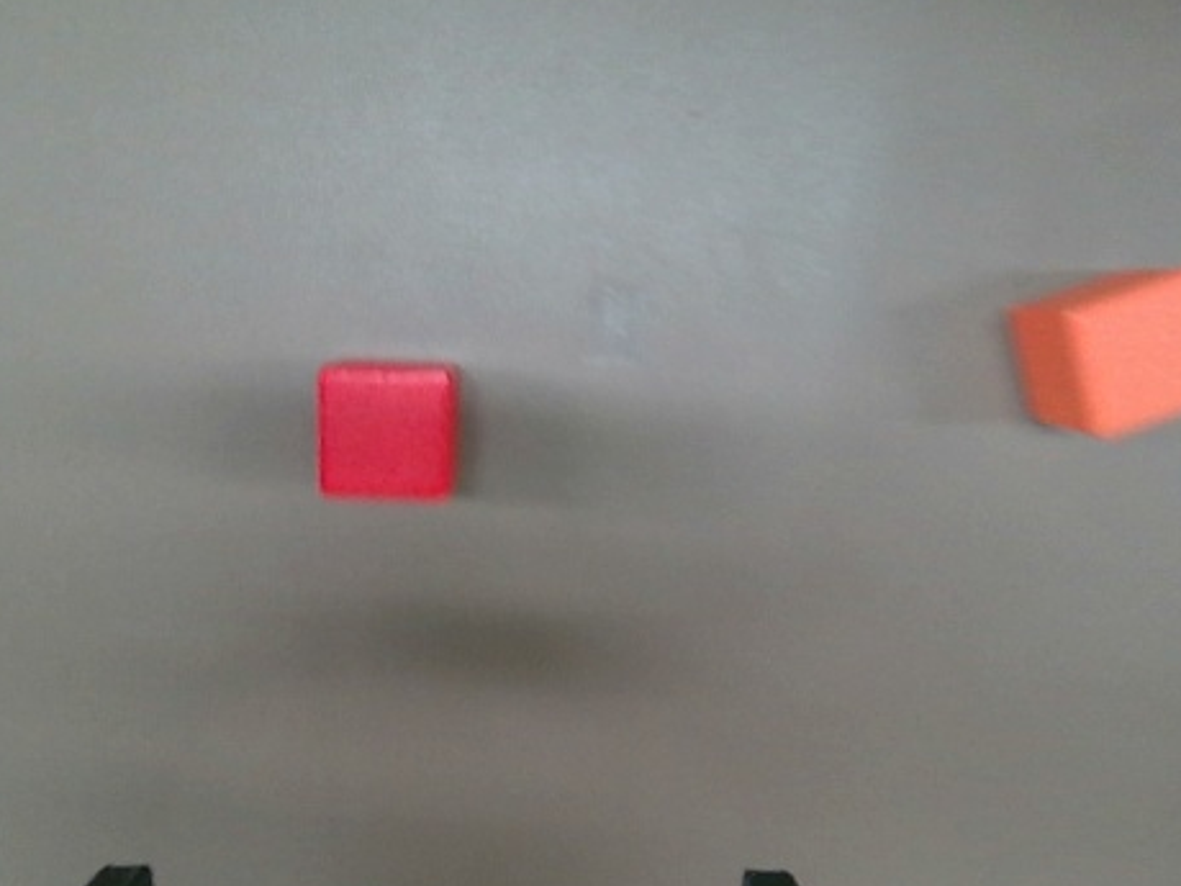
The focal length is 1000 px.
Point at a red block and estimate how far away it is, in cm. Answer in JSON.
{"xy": [388, 417], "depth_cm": 36.7}
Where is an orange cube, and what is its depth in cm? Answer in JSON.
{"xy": [1118, 353], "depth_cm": 36.2}
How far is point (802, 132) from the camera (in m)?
0.388
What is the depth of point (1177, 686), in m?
0.442
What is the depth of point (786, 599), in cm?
43.3
